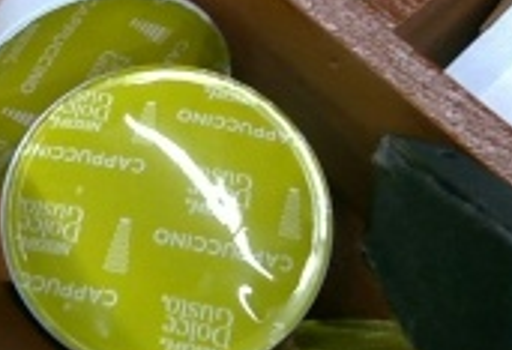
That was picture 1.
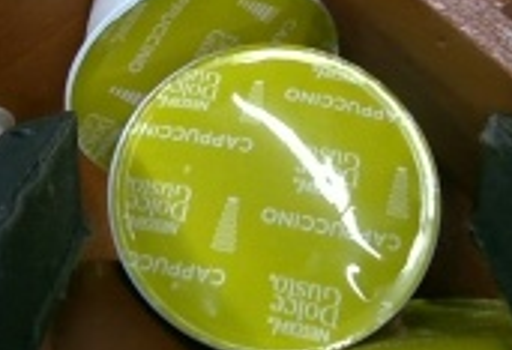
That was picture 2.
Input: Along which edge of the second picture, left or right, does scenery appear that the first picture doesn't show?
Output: Left
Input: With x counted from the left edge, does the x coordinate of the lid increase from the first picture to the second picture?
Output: Yes
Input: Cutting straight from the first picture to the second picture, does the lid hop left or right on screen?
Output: Right
